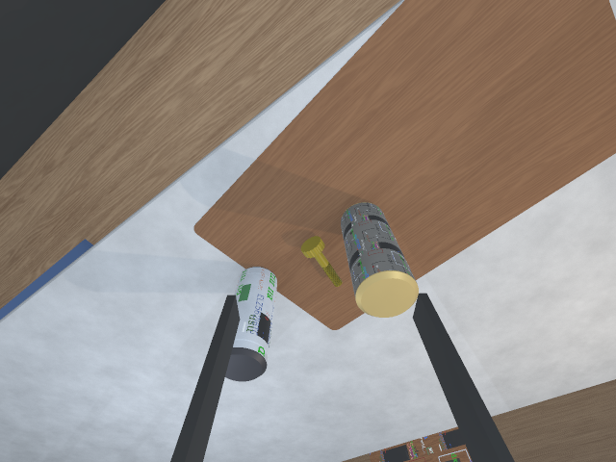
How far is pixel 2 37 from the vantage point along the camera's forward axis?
509 millimetres

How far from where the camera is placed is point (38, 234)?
1.20 m

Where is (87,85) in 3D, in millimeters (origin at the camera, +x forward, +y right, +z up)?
(910, -694, 458)

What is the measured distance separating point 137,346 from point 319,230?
37.2 centimetres

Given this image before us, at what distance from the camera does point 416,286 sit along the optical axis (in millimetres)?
238

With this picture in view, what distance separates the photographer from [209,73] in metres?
0.90

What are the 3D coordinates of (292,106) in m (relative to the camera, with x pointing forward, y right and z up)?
(0.288, -0.016, 0.124)

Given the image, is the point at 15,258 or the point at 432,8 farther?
the point at 15,258

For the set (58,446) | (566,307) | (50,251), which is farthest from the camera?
(50,251)

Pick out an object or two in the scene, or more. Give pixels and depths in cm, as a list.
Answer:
- can (376, 263): 24.2 cm
- bolt (315, 250): 34.5 cm

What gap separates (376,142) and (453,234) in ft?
0.53

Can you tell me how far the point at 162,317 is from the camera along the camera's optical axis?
444 mm

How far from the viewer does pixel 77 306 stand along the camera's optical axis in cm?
43.1

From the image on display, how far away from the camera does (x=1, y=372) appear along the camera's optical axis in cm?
51.5

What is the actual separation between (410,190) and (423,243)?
82 mm

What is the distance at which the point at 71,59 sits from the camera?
2.372 ft

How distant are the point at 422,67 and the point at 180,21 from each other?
0.86 metres

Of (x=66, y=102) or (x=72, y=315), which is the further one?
(x=66, y=102)
